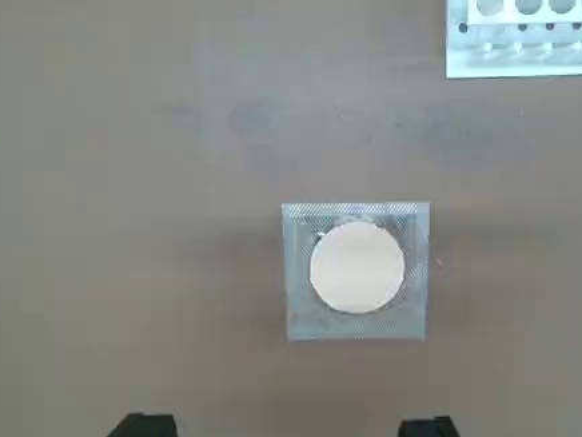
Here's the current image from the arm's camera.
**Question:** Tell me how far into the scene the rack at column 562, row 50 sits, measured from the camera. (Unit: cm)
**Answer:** 50.7 cm

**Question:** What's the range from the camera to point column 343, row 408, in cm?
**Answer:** 60.5 cm

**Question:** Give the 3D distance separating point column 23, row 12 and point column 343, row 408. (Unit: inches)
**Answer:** 22.0 in

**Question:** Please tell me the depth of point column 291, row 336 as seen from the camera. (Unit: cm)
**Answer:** 46.3 cm

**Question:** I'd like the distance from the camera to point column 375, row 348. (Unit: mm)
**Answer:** 592 mm

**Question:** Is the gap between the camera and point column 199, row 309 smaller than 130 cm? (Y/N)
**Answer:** Y

